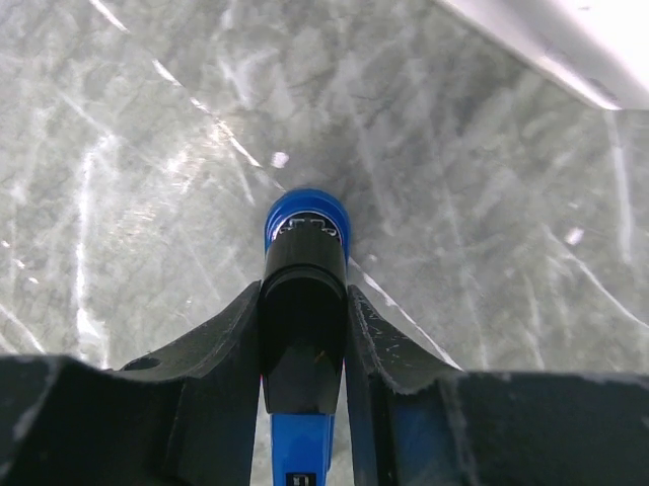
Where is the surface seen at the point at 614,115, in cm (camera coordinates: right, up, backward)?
(12.6, 5.6, -17.0)

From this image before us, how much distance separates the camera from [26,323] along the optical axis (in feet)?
0.607

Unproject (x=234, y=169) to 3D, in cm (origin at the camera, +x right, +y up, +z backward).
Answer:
(-3.8, 3.2, -16.9)

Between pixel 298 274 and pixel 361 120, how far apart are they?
7.9cm

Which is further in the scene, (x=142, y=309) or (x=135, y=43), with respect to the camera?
(x=142, y=309)

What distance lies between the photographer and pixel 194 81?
15.7cm

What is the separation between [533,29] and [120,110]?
0.170 metres

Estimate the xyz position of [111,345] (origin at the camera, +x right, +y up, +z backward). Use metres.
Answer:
(-0.103, -0.049, -0.191)

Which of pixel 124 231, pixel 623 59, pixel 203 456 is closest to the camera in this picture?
pixel 203 456

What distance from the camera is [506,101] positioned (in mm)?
166

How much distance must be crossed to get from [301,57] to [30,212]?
0.436 feet

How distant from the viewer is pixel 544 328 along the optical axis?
0.201m

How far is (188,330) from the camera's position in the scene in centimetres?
19.0

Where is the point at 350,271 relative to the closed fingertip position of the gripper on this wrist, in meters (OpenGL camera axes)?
(0.019, 0.005, -0.036)

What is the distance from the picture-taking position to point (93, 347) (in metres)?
0.191

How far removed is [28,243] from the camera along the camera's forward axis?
173mm

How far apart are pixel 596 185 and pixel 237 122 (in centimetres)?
16.2

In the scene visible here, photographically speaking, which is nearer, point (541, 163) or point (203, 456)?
point (203, 456)

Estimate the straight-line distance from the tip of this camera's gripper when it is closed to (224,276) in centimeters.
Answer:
5.2

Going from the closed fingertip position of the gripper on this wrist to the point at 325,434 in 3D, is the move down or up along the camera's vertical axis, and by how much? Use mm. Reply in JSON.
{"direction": "down", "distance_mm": 52}

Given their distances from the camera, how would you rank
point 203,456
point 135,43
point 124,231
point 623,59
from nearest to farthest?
point 203,456 < point 623,59 < point 135,43 < point 124,231

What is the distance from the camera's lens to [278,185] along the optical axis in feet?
0.563

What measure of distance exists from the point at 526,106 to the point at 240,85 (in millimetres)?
120

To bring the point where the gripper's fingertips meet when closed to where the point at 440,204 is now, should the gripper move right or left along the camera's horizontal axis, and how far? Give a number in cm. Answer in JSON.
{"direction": "right", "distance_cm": 5.9}

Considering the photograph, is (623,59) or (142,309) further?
(142,309)

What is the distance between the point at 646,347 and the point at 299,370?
0.196 meters

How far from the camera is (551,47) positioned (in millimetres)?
160
